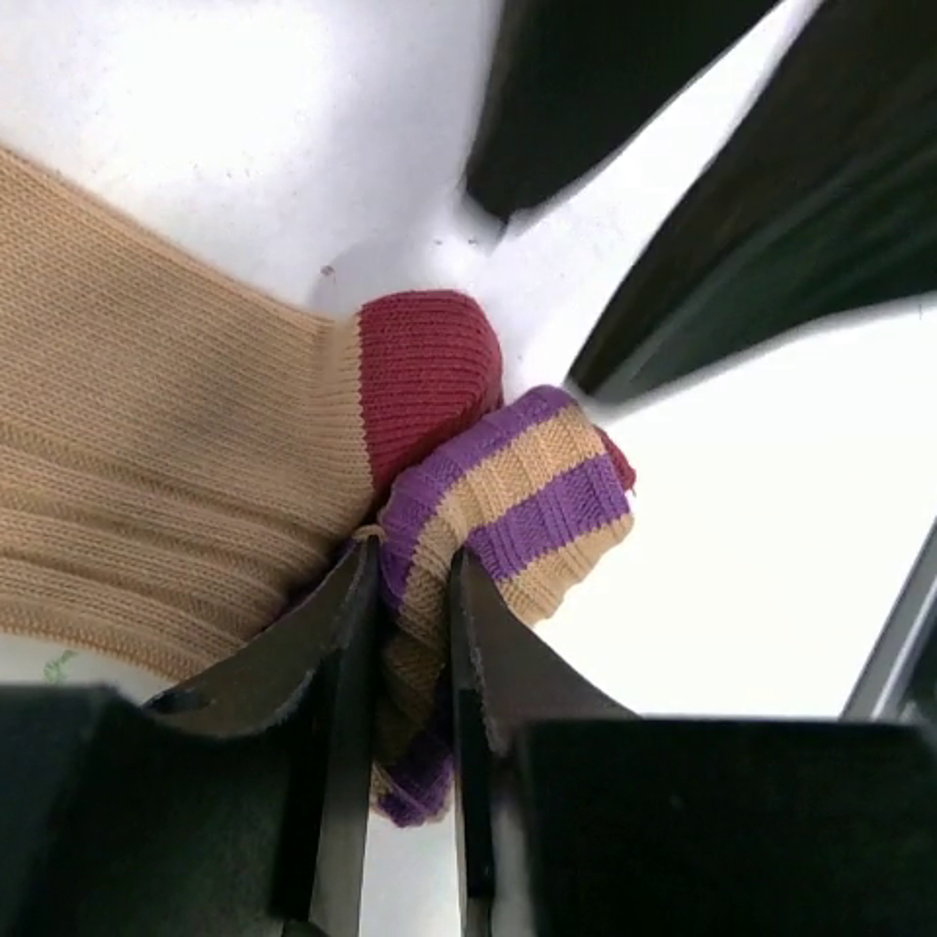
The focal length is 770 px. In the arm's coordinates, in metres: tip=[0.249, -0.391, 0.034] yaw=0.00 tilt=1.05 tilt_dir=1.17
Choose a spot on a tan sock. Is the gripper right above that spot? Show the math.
Tan sock: pixel (98, 448)
Where the gripper would land: (367, 557)
Error right in the image ≈ -0.055 m
Error up in the image ≈ 0.021 m
Image right, in the arm's axes = (cos(yaw), sin(yaw)) = (cos(0.00), sin(0.00)) = (1.000, 0.000)
Image up, in the arm's axes = (-sin(yaw), cos(yaw)) = (0.000, 1.000)
Move = error right * image right + error up * image up = -0.055 * (1.000, 0.000) + 0.021 * (0.000, 1.000) = (-0.055, 0.021) m
Target = tip + move = (0.249, -0.391) + (-0.055, 0.021) = (0.194, -0.370) m
Distance to move = sqrt((-0.055)^2 + 0.021^2) = 0.059 m
Lined up (within 0.02 m)? 0.059 >= 0.02, so no
